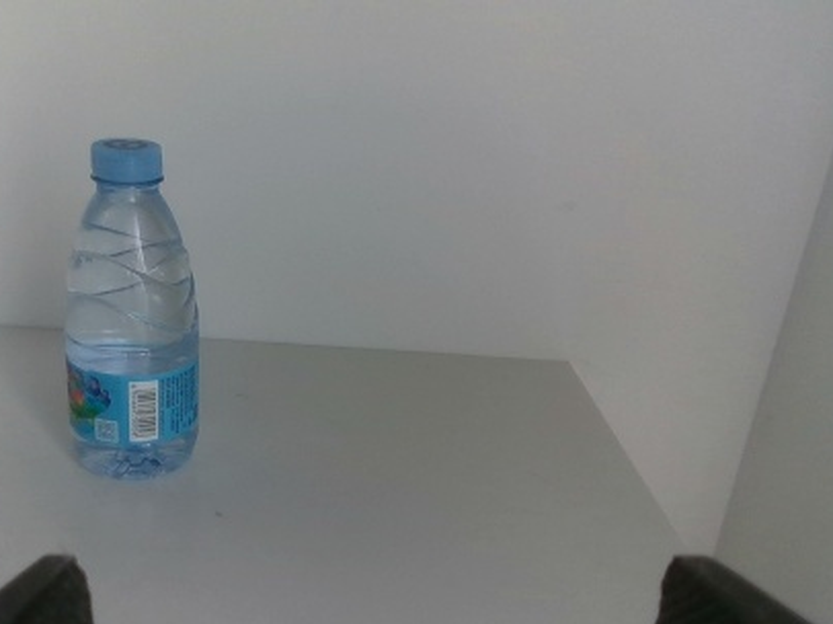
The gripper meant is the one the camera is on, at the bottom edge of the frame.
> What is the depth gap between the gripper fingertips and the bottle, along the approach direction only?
34.0cm
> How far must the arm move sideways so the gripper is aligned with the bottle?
left by 10.6cm
